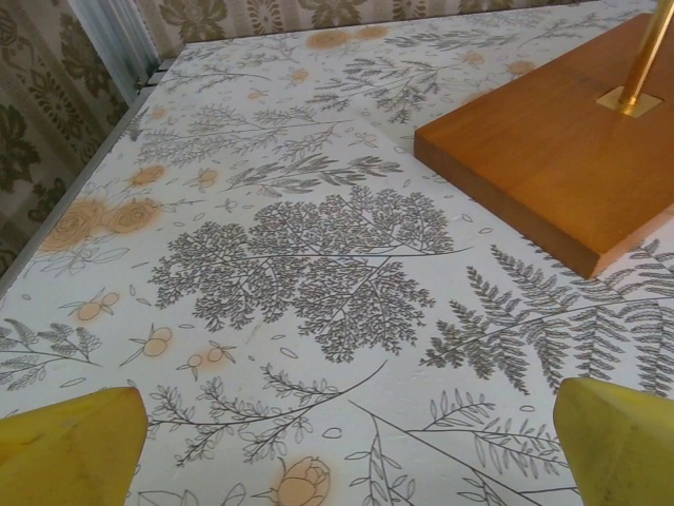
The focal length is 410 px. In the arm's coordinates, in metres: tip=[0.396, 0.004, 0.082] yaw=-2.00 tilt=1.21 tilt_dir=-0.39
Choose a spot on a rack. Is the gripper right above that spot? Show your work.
Rack: at (548, 157)
Where the gripper would land: (370, 480)
Offset right in the image ≈ 0.100 m
Offset up in the image ≈ 0.139 m
Image right, in the arm's axes = (cos(yaw), sin(yaw)) = (cos(-2.00), sin(-2.00)) = (-0.416, -0.909)
Image up, in the arm's axes = (-sin(yaw), cos(yaw)) = (0.909, -0.416)
Move = offset right × image right + offset up × image up = 0.100 × (-0.416, -0.909) + 0.139 × (0.909, -0.416) = (0.085, -0.149) m
New position = tip + move = (0.396, 0.004) + (0.085, -0.149) = (0.481, -0.145) m
Length of the move = √(0.085² + (-0.149)²) = 0.172 m
Lined up (within 0.02 m)? 0.172 ≥ 0.02, so no
